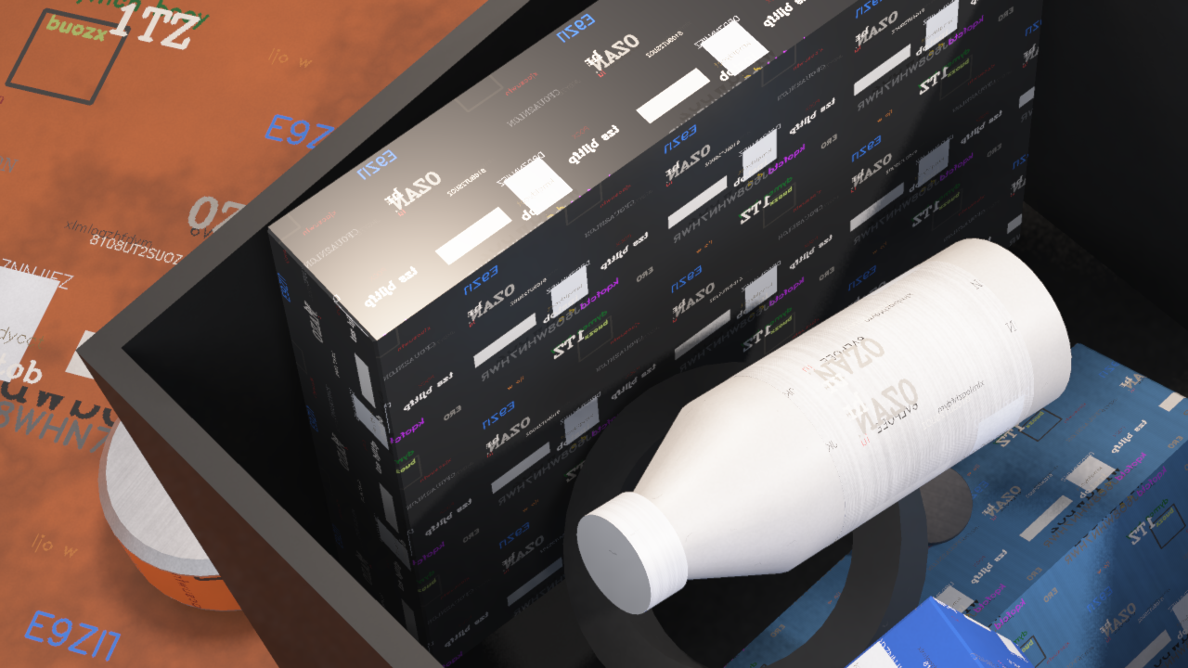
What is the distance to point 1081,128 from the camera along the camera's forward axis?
1130mm

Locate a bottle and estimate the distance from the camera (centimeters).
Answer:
[834, 427], 96.1 centimeters

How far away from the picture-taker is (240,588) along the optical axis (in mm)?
1095

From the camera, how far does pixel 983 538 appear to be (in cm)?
106.6

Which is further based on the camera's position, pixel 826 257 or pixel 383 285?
pixel 826 257

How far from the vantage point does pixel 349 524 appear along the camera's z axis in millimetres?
1076

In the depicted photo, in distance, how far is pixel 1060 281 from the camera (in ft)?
3.93

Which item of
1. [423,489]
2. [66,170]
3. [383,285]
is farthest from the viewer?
[66,170]

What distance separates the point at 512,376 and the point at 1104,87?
0.22m

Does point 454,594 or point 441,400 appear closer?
point 441,400

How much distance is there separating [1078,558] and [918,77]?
0.485 feet

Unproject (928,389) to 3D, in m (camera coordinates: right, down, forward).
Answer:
(0.091, 0.015, 0.976)

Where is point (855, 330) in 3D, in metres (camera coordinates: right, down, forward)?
(0.071, -0.001, 0.982)

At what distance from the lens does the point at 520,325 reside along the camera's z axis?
38.83 inches

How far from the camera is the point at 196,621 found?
1.20 meters

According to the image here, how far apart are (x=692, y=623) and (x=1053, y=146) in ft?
0.64

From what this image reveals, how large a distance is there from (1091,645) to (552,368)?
0.18 metres

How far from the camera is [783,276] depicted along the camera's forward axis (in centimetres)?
107.7
